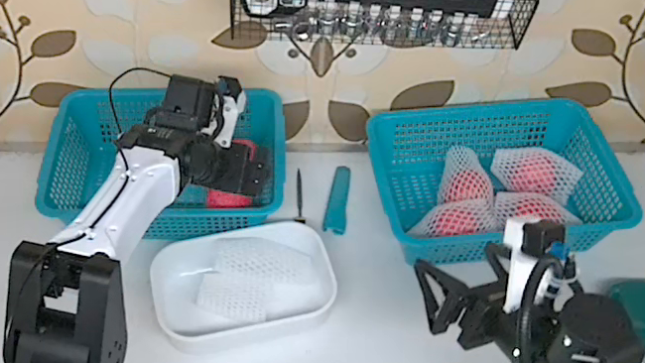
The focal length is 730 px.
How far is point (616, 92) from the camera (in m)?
1.184
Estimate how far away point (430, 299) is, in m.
0.753
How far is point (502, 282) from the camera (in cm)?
72.7
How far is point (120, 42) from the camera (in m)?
1.103
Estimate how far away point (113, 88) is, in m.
0.902
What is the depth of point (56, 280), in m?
0.654
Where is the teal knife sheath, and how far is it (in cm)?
(333, 219), 114.0 cm
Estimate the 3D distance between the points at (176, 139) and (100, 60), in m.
0.413
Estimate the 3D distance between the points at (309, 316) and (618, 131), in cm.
65.4
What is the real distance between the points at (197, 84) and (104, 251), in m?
0.279
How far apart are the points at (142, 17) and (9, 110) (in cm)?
31.2
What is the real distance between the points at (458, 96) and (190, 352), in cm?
59.4
